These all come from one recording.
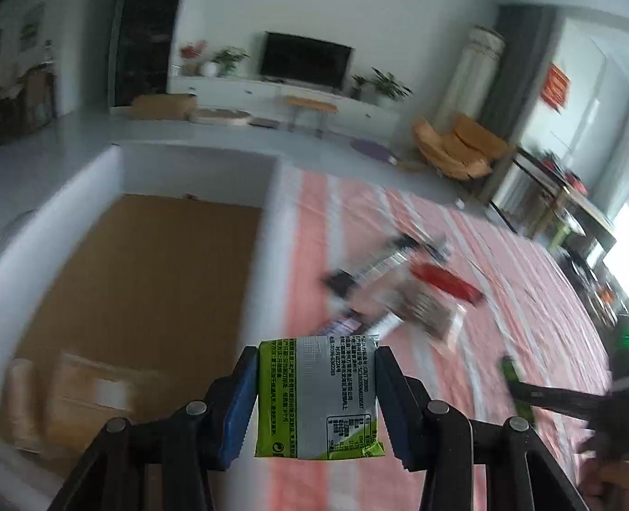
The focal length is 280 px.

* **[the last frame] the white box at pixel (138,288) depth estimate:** 29.4 cm
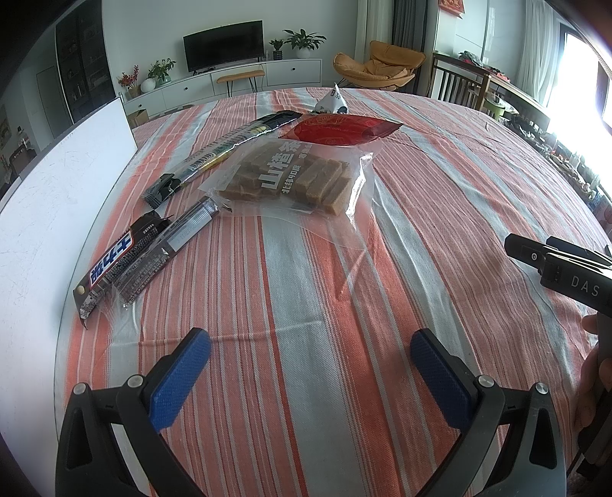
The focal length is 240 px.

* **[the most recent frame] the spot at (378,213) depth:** 16.9 cm
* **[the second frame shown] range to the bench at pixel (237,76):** 176.8 cm
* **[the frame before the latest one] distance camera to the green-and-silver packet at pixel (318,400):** 9.6 cm
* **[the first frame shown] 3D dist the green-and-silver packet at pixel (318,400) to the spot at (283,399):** 1.4 cm
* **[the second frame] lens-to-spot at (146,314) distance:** 11.9 cm
